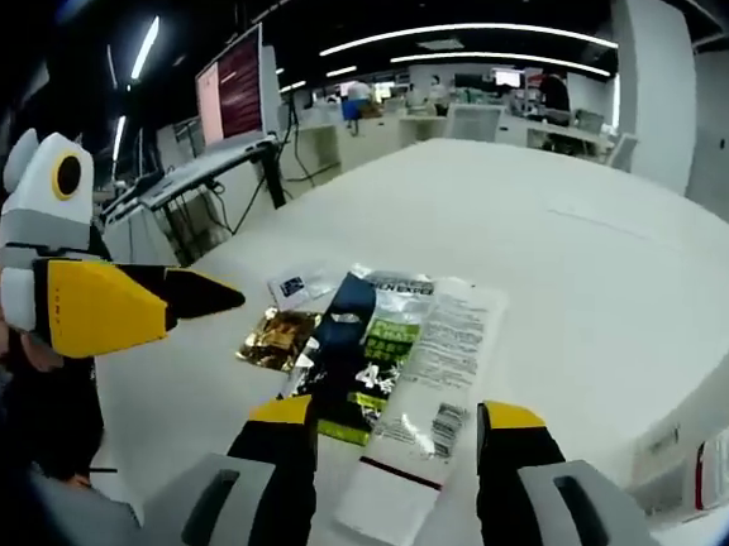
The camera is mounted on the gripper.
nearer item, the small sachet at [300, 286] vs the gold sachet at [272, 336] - The gold sachet.
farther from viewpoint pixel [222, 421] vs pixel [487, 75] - Pixel [487, 75].
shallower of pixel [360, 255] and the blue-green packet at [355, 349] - The blue-green packet at [355, 349].
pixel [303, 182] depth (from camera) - 341.8 centimeters.
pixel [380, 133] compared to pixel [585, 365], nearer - Pixel [585, 365].
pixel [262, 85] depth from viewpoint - 37.3 centimeters.
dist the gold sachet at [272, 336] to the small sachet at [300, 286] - 6.7 centimeters.
